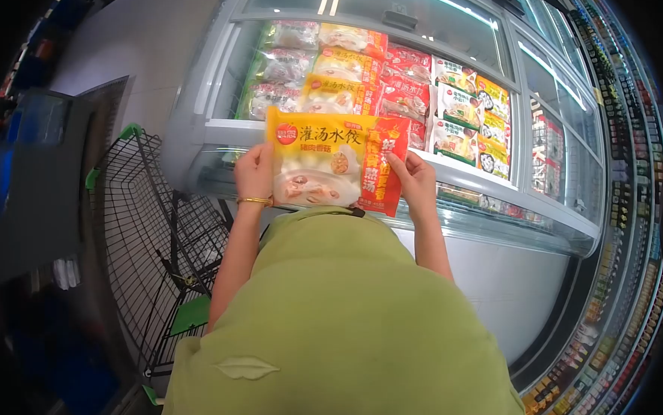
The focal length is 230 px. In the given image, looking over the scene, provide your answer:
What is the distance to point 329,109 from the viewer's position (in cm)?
63.2

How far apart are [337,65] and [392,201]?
0.561 metres

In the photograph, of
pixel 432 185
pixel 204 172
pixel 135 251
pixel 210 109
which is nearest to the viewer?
pixel 432 185

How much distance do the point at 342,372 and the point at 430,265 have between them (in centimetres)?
27.2

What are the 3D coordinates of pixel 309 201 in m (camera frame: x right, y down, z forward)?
(-0.040, -0.011, 0.418)

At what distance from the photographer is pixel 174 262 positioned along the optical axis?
35.06 inches

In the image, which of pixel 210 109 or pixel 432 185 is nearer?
pixel 432 185

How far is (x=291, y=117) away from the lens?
350 millimetres

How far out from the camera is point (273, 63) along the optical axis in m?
0.677

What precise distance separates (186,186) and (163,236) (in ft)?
1.963

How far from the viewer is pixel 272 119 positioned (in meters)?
0.353

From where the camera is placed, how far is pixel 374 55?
680 millimetres

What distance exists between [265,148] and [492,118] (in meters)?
1.043

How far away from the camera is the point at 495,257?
1407mm

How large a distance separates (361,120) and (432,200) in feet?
0.557

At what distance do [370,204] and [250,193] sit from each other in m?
0.206

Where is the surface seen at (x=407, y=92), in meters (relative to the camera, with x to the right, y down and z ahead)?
(0.299, -0.454, 0.789)

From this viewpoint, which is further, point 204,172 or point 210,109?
point 204,172

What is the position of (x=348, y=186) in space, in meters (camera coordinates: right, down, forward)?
(0.029, -0.035, 0.394)

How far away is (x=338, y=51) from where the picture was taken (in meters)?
0.676

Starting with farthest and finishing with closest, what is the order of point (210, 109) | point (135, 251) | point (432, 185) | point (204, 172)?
point (135, 251)
point (204, 172)
point (210, 109)
point (432, 185)

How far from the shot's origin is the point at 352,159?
14.46 inches
